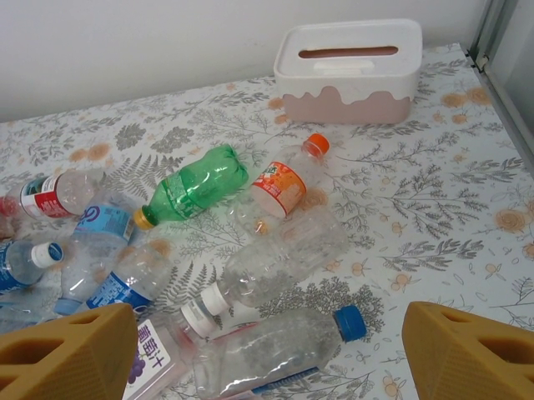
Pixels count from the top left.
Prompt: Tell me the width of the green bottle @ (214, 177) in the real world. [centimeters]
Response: 5.8

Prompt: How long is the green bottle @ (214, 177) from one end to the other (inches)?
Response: 6.2

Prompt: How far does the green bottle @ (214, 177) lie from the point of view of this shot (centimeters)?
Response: 41.2

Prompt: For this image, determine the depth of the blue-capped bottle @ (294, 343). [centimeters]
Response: 29.0

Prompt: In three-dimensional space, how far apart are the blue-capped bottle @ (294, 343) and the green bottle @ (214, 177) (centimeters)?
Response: 21.8

